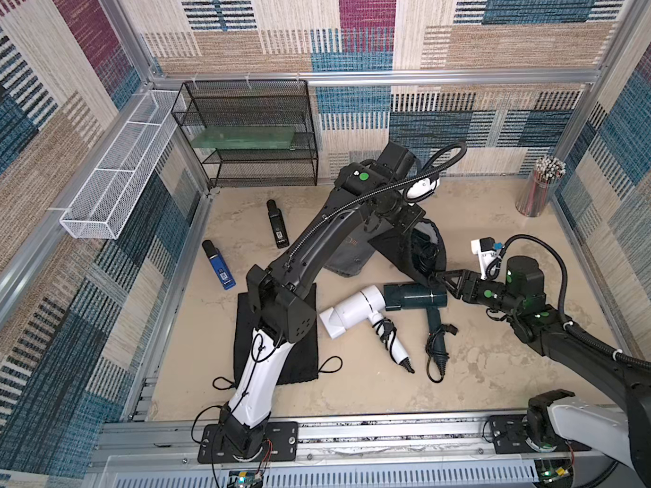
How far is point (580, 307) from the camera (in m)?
0.943
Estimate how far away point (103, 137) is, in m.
0.785
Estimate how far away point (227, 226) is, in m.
1.133
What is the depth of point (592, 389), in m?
0.532
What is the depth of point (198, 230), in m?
1.142
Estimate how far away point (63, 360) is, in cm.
68.1
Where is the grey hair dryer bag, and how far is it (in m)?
(348, 258), 1.028 m
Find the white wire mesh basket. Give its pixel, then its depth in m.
(102, 205), 0.720 m
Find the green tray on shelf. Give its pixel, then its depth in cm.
(249, 137), 108.5 cm
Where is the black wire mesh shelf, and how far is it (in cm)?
(242, 132), 108.9 cm
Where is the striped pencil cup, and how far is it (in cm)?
(533, 201), 108.0 cm
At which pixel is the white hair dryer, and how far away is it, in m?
(352, 307), 0.891 m
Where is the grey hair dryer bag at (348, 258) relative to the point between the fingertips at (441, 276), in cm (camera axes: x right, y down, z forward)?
-22.6, -2.0, 18.4
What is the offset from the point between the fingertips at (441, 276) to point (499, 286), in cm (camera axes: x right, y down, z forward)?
9.9, 0.4, -10.3
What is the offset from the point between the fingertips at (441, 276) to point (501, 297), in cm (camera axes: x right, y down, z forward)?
9.7, 2.4, -11.6
